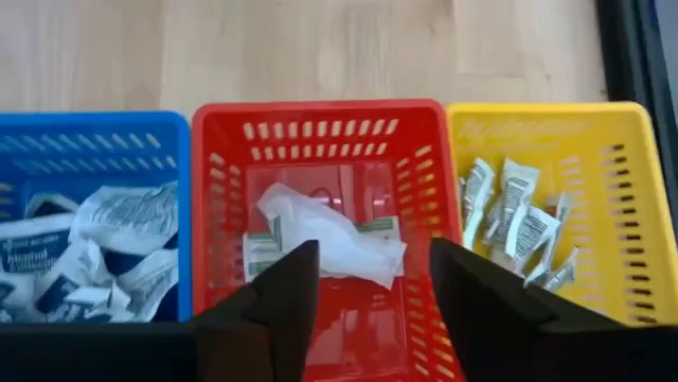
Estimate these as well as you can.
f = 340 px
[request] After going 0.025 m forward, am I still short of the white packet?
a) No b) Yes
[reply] b) Yes
